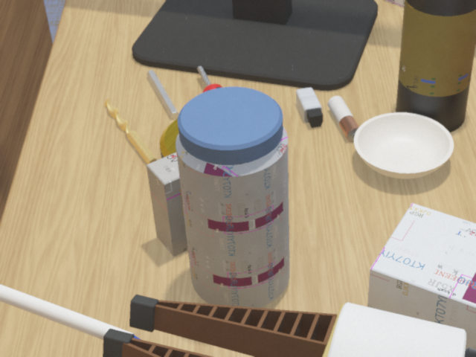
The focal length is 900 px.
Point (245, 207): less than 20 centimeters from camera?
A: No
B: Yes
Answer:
A
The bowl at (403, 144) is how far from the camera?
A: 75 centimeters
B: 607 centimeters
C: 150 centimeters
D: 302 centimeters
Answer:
A
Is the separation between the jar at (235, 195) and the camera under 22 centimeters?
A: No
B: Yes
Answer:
A
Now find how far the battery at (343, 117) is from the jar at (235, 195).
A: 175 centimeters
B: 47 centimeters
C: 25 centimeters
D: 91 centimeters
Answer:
C
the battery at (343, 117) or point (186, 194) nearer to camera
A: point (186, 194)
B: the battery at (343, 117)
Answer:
A
